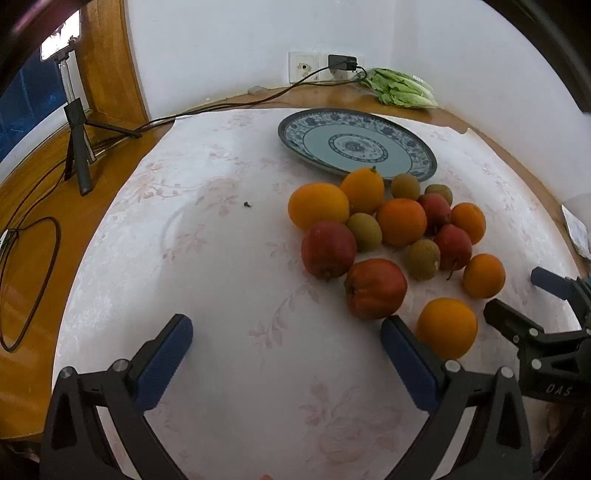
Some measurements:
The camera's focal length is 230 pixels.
the depth at the spot at pixel 379,195?
A) 9 inches
B) 5 inches
C) 15 inches
D) 3 inches
=> B
Camera-to-spot at pixel 235,78 range?
A) 14 inches
B) 24 inches
=> A
the depth at the spot at pixel 450,350?
A) 3 inches
B) 7 inches
=> A
From the camera, how far is the spot at pixel 309,245?
A) 5 inches
B) 3 inches
=> A
Measure the spot at pixel 337,134 to the spot at pixel 234,220, straight line.
A) 7 inches
B) 4 inches
C) 1 inch
D) 2 inches
=> A
please estimate depth for the spot at pixel 337,134
A) 5 inches
B) 3 inches
C) 18 inches
D) 9 inches
=> D
Has the spot at pixel 234,220 got more than 10 inches of space between it and the camera?
A) No
B) Yes
=> A
How far do you reckon the spot at pixel 450,350 is from the spot at pixel 235,78?
A) 45 inches
B) 31 inches
C) 14 inches
D) 21 inches
=> D
